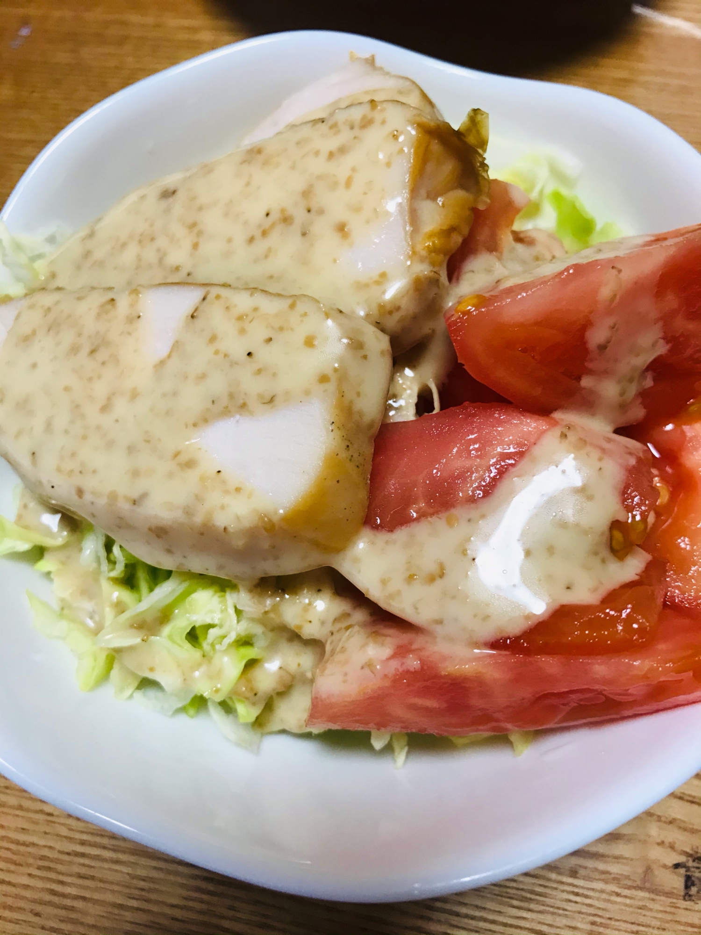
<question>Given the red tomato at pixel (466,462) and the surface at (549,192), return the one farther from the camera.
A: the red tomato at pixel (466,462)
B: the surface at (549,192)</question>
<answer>B: the surface at (549,192)</answer>
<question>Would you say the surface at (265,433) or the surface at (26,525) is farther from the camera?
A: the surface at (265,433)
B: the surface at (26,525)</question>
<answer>B: the surface at (26,525)</answer>
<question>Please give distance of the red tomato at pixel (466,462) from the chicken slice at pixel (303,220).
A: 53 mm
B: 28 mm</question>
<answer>A: 53 mm</answer>
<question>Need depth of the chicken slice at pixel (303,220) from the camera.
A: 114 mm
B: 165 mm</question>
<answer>B: 165 mm</answer>
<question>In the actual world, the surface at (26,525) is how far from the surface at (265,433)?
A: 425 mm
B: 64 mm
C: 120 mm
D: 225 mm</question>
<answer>B: 64 mm</answer>
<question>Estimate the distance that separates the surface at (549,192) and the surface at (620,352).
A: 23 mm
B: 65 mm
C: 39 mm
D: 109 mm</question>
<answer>B: 65 mm</answer>
